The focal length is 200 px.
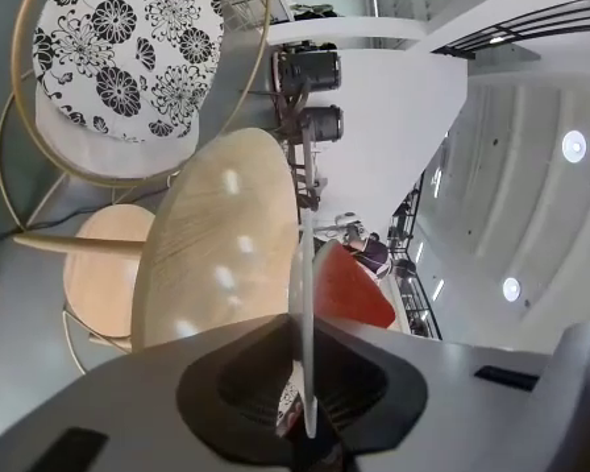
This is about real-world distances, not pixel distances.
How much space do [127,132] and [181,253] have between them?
1.007ft

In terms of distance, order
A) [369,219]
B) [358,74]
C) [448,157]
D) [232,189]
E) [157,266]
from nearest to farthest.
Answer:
[157,266], [232,189], [358,74], [369,219], [448,157]

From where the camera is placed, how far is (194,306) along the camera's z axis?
6.12 inches

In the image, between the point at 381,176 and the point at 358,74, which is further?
the point at 381,176

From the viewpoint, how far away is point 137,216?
47.8 cm

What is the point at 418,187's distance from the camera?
16.727 feet

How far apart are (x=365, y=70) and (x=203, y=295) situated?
3.835 metres

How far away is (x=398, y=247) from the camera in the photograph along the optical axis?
19.996 feet

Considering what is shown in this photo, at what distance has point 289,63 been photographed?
2.271 m

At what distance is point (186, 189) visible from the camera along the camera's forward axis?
141mm

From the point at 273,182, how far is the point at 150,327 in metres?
0.301

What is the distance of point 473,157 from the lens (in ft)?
13.916

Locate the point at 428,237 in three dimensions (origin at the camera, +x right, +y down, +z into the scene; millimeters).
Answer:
(4581, 136, 6102)

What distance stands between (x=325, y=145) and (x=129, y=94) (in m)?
3.413

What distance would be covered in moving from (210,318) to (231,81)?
6.509 ft

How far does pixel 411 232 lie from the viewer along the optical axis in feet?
19.095

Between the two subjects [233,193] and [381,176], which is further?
[381,176]

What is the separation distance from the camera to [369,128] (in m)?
3.050

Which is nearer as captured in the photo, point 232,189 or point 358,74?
point 232,189

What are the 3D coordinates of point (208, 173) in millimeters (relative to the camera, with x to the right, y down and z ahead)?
(-78, -56, 167)

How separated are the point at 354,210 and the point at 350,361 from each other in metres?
4.150

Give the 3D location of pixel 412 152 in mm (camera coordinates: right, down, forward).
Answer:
(2242, -1554, 3243)

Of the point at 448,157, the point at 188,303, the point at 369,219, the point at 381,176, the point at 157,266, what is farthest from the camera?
the point at 448,157
